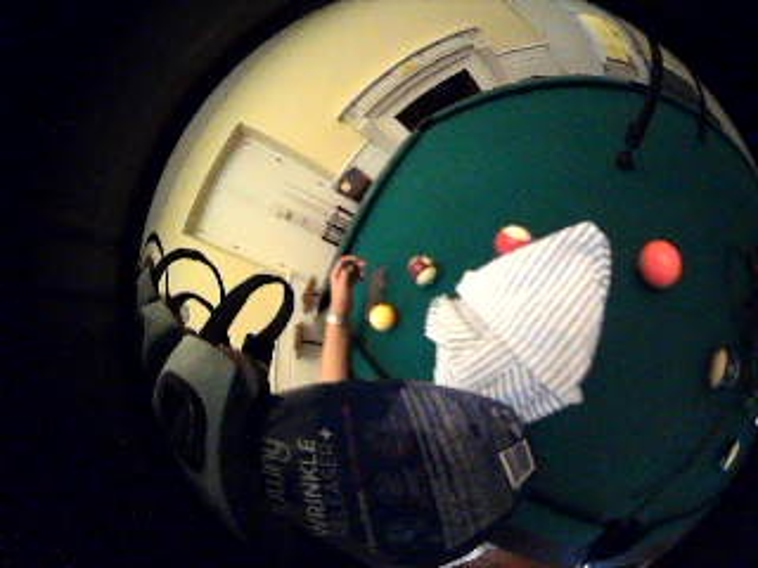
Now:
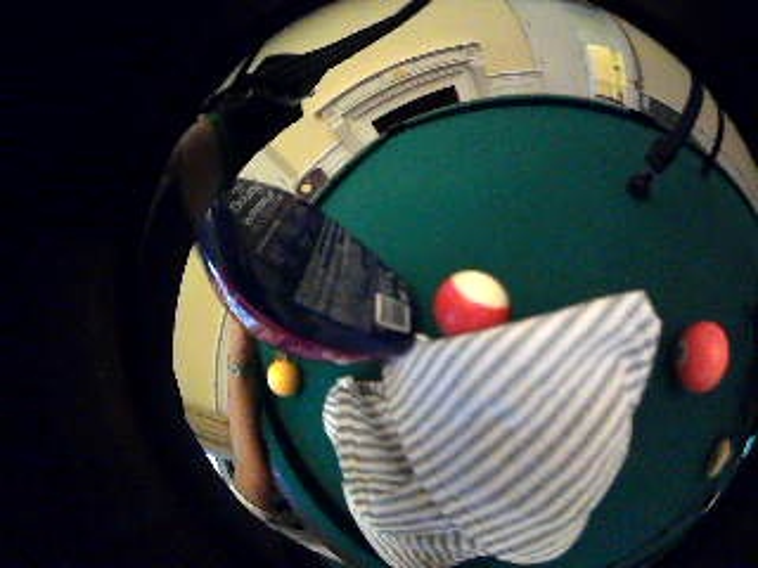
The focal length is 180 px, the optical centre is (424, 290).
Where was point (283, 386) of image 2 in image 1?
[384, 322]
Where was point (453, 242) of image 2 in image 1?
[493, 211]
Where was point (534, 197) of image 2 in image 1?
[541, 173]
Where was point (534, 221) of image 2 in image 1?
[541, 190]
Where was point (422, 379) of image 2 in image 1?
[487, 278]
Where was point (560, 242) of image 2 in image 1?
[558, 201]
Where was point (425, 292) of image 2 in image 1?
[480, 242]
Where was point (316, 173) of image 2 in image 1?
[352, 173]
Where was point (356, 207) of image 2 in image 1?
[411, 196]
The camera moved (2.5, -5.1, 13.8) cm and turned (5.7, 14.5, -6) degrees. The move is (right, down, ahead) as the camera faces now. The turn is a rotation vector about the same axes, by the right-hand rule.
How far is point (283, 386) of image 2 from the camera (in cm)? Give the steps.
In image 1: (384, 322)
Lens distortion: too large to triangulate
Depth ~ 20.4 cm
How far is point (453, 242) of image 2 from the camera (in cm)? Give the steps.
In image 1: (493, 211)
Lens distortion: too large to triangulate
Depth ~ 22.4 cm
